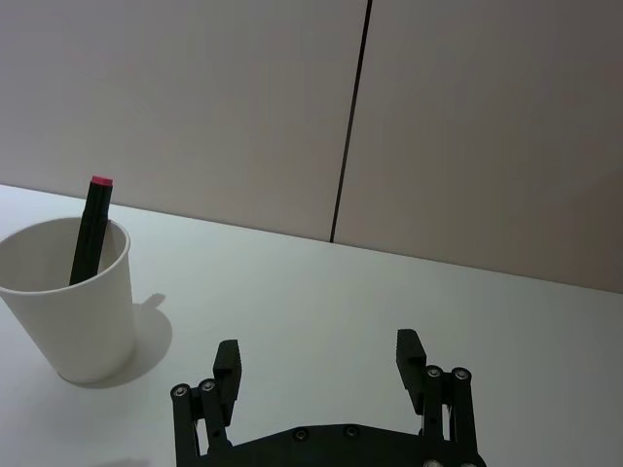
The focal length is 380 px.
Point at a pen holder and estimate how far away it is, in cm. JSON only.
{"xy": [79, 323], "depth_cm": 26.3}
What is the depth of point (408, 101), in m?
0.378
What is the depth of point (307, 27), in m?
0.355
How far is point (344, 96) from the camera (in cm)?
38.5
